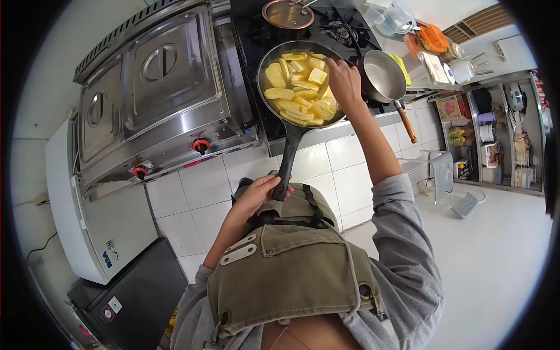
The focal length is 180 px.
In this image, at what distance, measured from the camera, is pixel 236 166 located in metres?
1.35

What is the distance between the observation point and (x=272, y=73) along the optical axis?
18.19 inches

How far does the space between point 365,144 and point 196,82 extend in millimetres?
378

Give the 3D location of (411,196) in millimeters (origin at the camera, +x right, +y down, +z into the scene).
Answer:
(250, 46, 285)

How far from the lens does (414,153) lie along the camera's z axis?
1497mm

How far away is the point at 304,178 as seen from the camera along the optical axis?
1404mm

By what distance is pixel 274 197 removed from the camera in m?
0.42

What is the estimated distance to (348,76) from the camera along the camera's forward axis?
1.064 ft

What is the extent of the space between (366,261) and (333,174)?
123.7 cm

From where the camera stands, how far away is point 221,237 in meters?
0.36

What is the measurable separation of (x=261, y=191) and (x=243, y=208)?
0.06 meters

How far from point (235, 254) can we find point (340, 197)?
1311 millimetres

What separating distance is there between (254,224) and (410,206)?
0.35m

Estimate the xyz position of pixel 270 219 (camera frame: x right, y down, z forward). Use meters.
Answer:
(-0.033, 0.112, 0.425)

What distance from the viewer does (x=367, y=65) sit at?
1.752 ft

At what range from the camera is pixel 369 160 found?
352mm

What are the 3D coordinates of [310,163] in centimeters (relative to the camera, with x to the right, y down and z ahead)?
(20.7, -7.9, 140.3)
